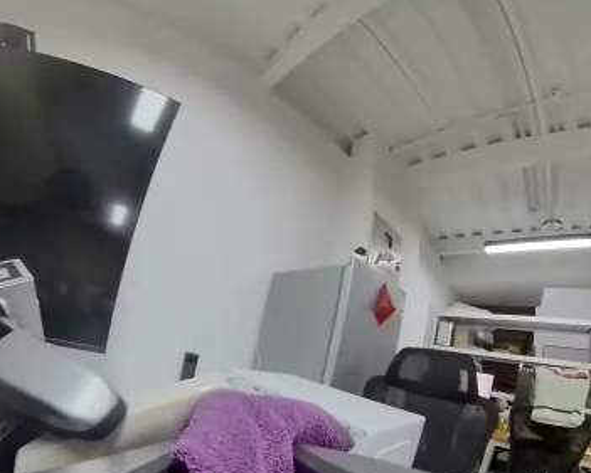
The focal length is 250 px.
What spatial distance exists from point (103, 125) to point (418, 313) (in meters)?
3.202

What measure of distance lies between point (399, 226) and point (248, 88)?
156.0cm

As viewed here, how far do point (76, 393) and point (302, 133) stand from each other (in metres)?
2.001

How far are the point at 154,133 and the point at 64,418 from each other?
71.1 cm

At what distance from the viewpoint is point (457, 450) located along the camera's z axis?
62.2 centimetres

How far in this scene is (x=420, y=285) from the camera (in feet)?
9.692

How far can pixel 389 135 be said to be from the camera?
224.4cm

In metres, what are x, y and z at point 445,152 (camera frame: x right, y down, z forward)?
(1.361, -0.810, 2.295)

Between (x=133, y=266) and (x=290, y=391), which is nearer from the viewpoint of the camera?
(x=290, y=391)

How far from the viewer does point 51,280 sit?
15.14 inches

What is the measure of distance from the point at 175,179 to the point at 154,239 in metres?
0.324

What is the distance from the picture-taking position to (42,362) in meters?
0.062

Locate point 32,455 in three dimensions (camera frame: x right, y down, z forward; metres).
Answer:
(-0.103, 0.080, 0.041)

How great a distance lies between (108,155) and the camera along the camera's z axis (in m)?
0.521

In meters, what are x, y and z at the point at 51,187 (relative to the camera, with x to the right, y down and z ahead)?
(-0.519, -0.148, 0.420)

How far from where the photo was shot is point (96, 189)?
1.605ft

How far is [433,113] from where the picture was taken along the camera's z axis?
1.966 m

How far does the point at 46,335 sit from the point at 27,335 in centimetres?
51.1

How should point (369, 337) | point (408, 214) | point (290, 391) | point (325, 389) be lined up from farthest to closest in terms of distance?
point (408, 214) → point (369, 337) → point (325, 389) → point (290, 391)

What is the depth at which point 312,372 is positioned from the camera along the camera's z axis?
0.951m

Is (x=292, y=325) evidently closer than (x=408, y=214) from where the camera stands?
Yes

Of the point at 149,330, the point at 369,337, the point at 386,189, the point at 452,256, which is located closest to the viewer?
the point at 149,330

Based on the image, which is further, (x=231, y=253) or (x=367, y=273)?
(x=231, y=253)
